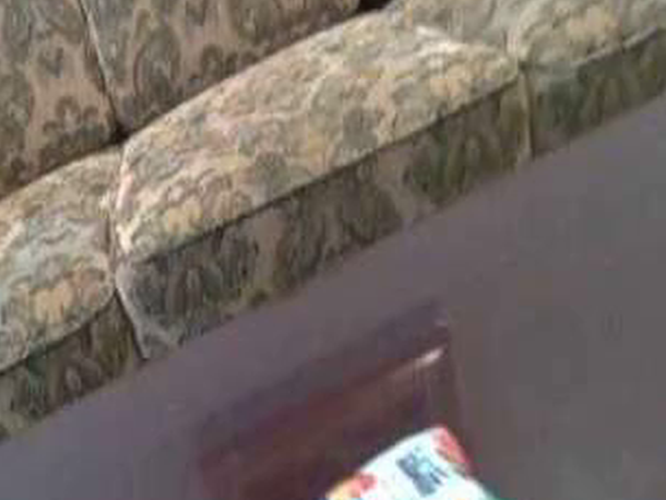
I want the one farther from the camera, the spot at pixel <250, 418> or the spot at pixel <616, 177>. The farther one is the spot at pixel <616, 177>.
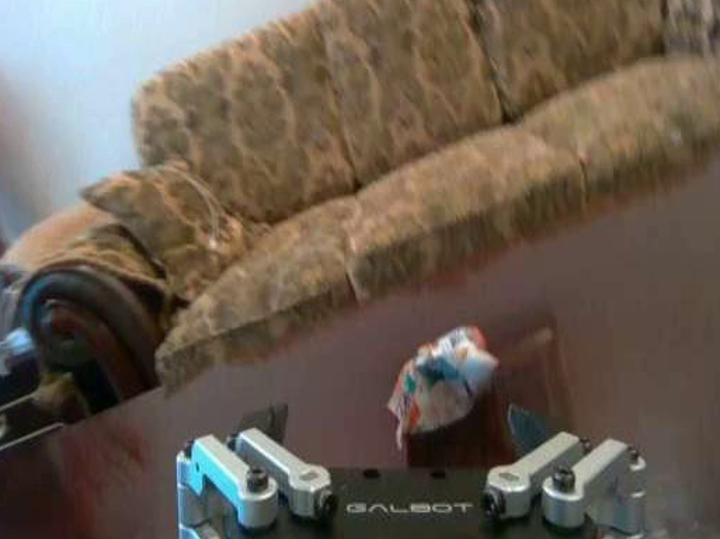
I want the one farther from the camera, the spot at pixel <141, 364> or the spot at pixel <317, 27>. The farther one is the spot at pixel <317, 27>.
